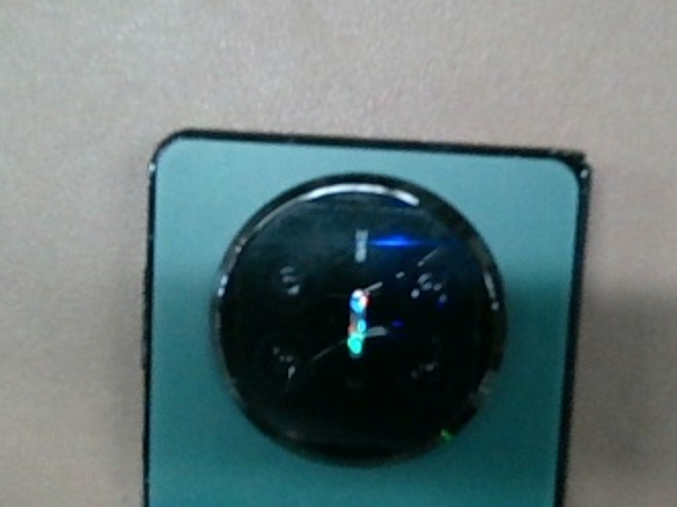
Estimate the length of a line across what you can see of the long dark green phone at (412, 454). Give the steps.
Real size ≈ 6.9 cm
Endpoints: (149, 446), (562, 459)
Apparent size = √((562 - 149)² + (459 - 446)²) = 413 px
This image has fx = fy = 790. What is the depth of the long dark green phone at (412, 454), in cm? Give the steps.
Depth = focal length × real size / apparent size = 790 × 6.9 / 413 = 13.2 cm
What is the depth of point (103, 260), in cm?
14.0
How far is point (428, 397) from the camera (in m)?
0.127
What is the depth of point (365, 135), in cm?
13.7
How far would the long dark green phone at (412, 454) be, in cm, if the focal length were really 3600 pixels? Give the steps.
Depth = focal length × real size / apparent size = 3600 × 6.9 / 413 = 60.1 cm
